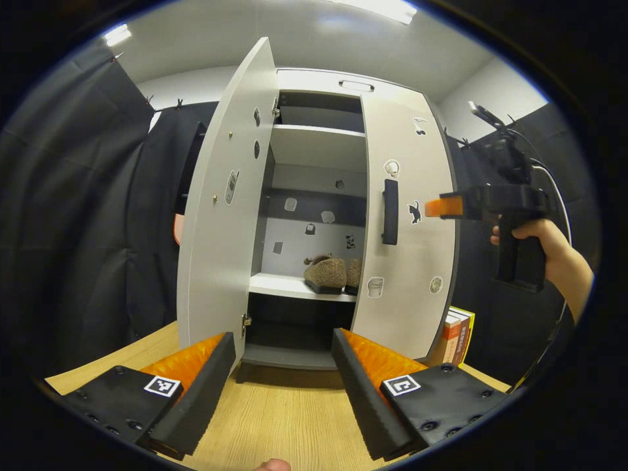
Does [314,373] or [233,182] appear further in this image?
[314,373]

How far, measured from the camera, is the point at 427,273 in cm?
43.6

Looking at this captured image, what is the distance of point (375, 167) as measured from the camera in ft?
1.44

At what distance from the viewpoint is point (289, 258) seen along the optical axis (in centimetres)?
73.8

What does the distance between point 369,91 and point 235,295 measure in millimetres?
742

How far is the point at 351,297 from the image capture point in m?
0.46

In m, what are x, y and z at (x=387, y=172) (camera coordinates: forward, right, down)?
(0.439, 0.172, -0.161)

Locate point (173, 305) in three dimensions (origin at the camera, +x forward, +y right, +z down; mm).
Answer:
(865, -725, 422)

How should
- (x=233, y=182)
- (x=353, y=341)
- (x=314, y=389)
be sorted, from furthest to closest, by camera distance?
(x=314, y=389)
(x=233, y=182)
(x=353, y=341)

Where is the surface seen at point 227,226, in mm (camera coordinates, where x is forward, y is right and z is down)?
(281, -122, -15)

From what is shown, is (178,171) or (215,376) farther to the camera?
(178,171)

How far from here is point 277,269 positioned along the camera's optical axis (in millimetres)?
733

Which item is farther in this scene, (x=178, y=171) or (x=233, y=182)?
(x=178, y=171)

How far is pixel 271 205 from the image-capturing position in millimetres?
740

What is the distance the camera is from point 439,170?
0.45m

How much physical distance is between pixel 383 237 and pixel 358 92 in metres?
0.52

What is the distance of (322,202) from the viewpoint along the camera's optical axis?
75.3 centimetres

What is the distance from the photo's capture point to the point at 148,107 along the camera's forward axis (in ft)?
2.35

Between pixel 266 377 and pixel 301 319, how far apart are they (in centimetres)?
26.8

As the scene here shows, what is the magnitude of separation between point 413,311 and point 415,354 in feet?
0.51

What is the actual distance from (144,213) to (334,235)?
0.91 meters

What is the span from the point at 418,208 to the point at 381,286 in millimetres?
216

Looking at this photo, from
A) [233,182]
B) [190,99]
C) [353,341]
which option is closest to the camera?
[353,341]
